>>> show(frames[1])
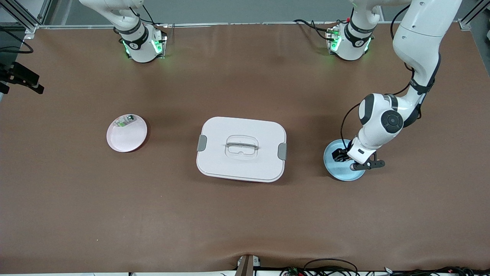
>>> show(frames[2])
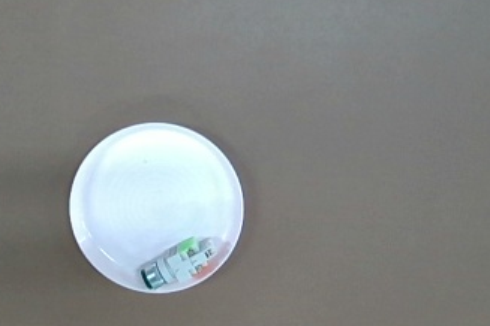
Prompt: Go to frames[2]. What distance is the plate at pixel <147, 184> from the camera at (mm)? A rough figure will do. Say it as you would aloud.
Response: Six hundred twenty-four millimetres

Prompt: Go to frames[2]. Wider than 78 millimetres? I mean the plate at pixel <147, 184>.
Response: Yes

